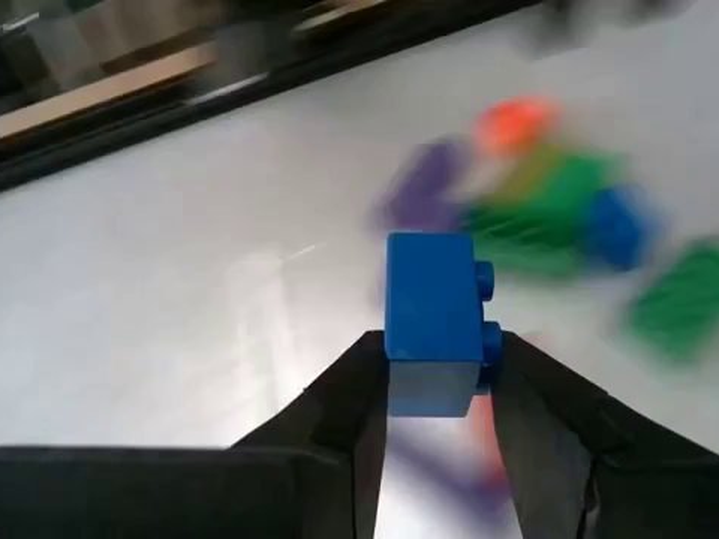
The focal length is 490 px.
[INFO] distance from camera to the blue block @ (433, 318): 9 centimeters
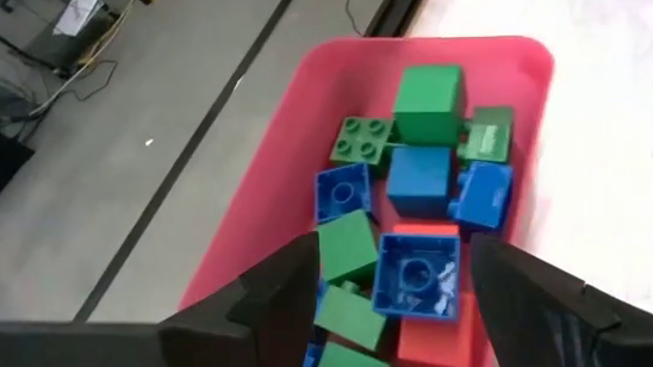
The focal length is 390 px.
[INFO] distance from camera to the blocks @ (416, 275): 16 centimeters
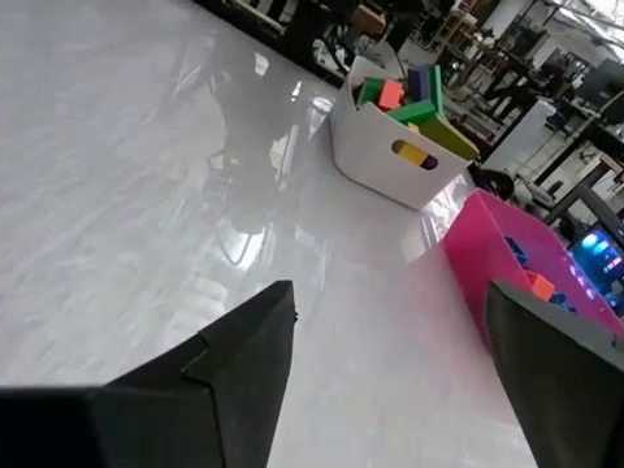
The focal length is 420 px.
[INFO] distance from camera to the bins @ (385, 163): 45 centimeters
